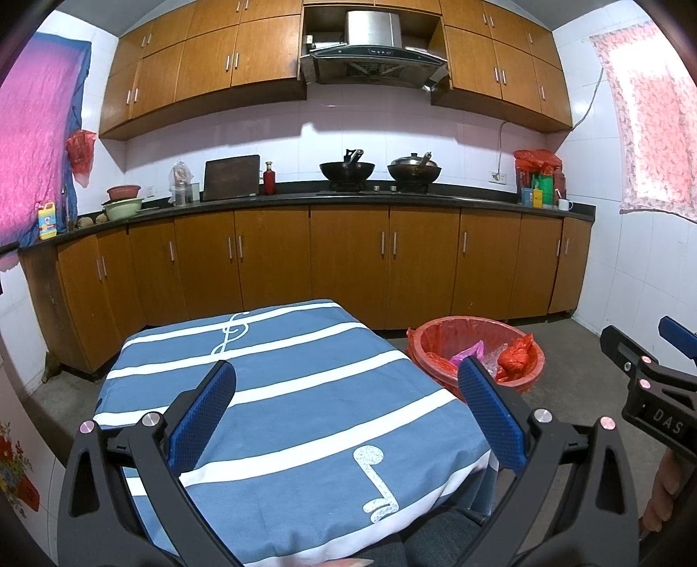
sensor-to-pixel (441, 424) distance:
12.0 inches
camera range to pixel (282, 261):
51.4 inches
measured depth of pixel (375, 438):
11.5 inches
